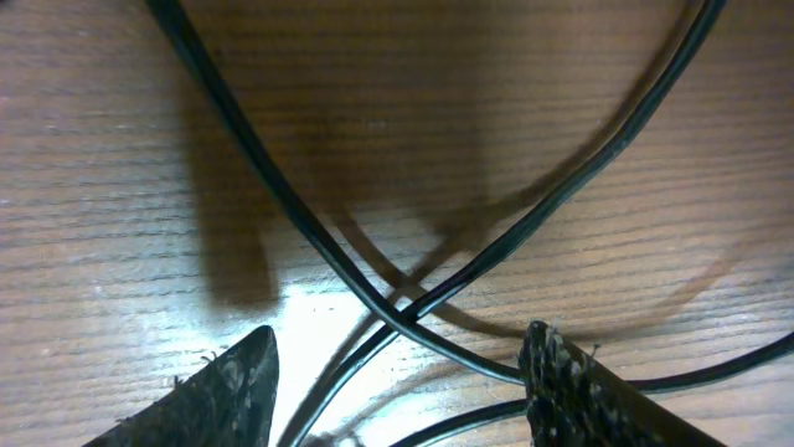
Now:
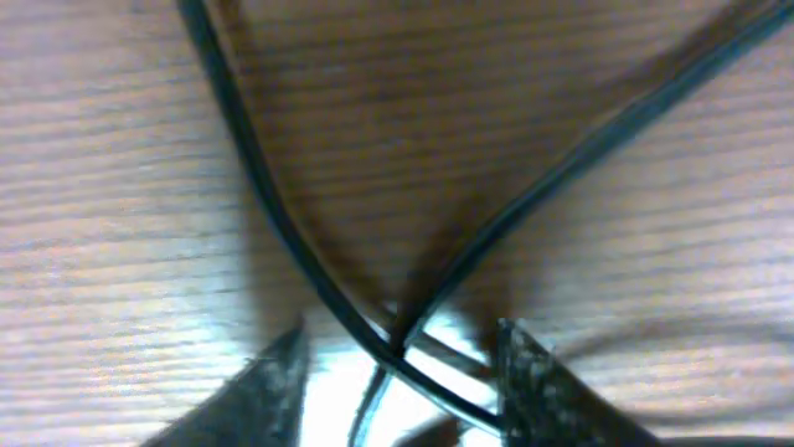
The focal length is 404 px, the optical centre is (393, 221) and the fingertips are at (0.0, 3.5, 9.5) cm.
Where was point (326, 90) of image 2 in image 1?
[372, 139]
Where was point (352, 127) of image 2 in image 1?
[388, 168]
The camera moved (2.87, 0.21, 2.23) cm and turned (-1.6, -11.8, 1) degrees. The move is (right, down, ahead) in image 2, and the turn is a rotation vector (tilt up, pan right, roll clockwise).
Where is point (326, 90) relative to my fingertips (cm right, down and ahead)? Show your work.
Match in image 1: (372, 139)
Lens distortion: small
Without the rotation = (372, 139) rotated by (1.6, 11.8, -1) degrees = (454, 126)
Shift in x = 454 − 326 = 128 px
Pixels from centre = 454 − 393 = 61 px
Depth = (focal length × move right − pixels from centre × move ahead) / shift = (404 × 2.87 − 61 × 2.23) / 128 = (1159.48 − 136.03) / 128 = 1023.45 / 128 = 8.0 cm
Right of the camera = (x − centre x) × depth / focal length = (326 − 393) × 8.0 / 404 = -1.3 cm
Down from the camera = (y − centre y) × depth / focal length = (90 − 221) × 8.0 / 404 = -2.6 cm
Offset = (right, down, depth) − fingertips = (-1.3, -2.6, 8.0) − (0.0, 3.5, 9.5) = (-1.3, -6.1, -1.5) cm
Between the fingers? no
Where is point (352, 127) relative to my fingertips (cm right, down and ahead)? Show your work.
Match in image 1: (388, 168)
Lens distortion: small
Without the rotation = (388, 168) rotated by (1.6, 11.8, -1) degrees = (471, 155)
Shift in x = 471 − 352 = 119 px
Pixels from centre = 471 − 393 = 78 px
Depth = (focal length × move right − pixels from centre × move ahead) / shift = (404 × 2.87 − 78 × 2.23) / 119 = (1159.48 − 173.94) / 119 = 985.54 / 119 = 8.3 cm
Right of the camera = (x − centre x) × depth / focal length = (352 − 393) × 8.3 / 404 = -0.8 cm
Down from the camera = (y − centre y) × depth / focal length = (127 − 221) × 8.3 / 404 = -1.9 cm
Offset = (right, down, depth) − fingertips = (-0.8, -1.9, 8.3) − (0.0, 3.5, 9.5) = (-0.8, -5.4, -1.2) cm
Between the fingers? no
